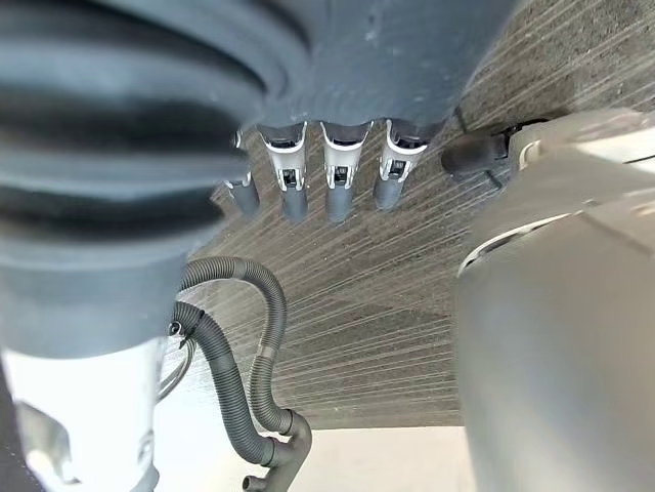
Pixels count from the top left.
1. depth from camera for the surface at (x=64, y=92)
Roughly 4.5 centimetres from the viewpoint.
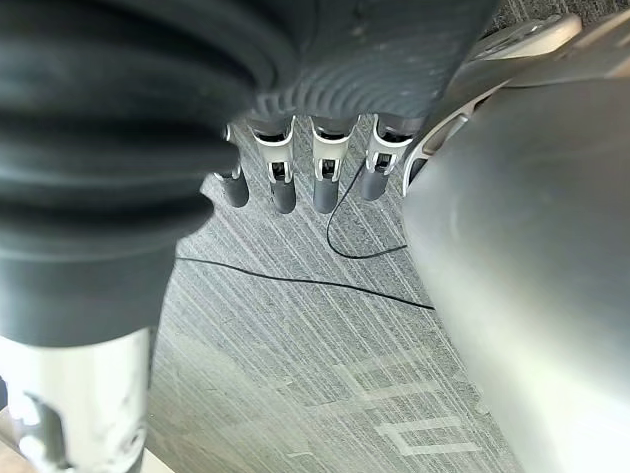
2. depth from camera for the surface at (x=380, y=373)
Roughly 90.3 centimetres from the viewpoint.
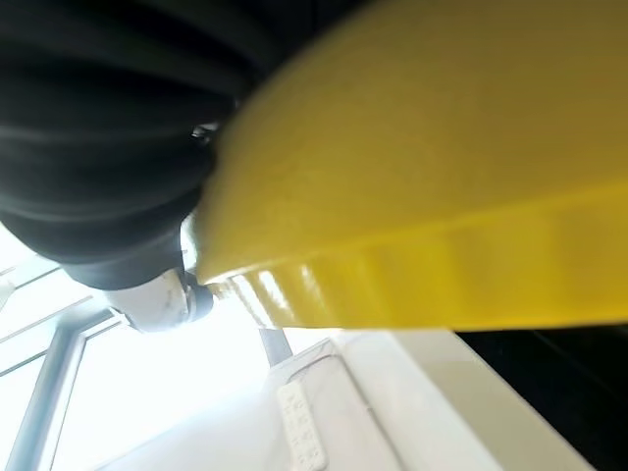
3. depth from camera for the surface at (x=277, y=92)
Roughly 6.6 centimetres from the viewpoint.
